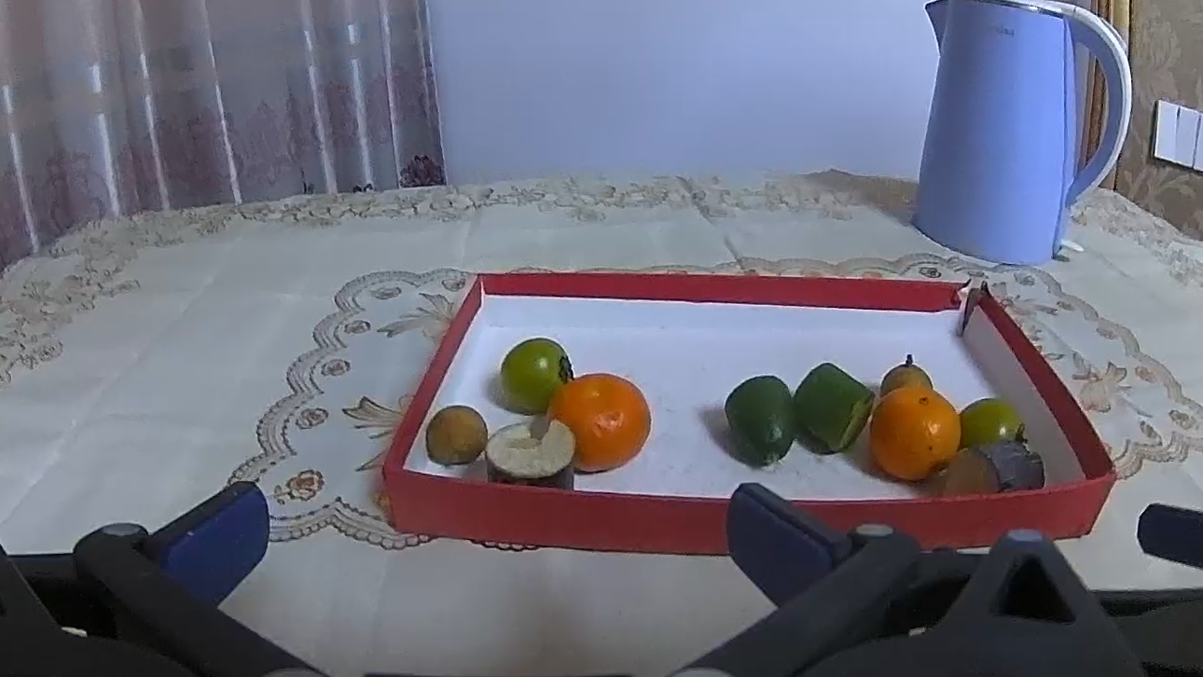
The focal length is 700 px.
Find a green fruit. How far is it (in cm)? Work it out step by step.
Pixel: (533, 374)
Opposite edges: (509, 408), (555, 341)
Span in the image = √((555 - 509)² + (408 - 341)²) = 81 px
Physical span ≈ 3.9 cm
Distance = focal length × physical span / span in the image = 700 × 3.9 / 81 = 33.7 cm
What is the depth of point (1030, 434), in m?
0.28
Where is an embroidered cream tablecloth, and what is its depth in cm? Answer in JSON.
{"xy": [100, 363], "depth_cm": 41.1}
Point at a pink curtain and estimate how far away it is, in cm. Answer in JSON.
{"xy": [53, 8], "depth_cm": 70.1}
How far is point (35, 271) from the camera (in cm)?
58.3
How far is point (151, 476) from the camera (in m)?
0.31
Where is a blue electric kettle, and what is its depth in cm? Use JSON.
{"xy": [1004, 139], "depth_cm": 45.5}
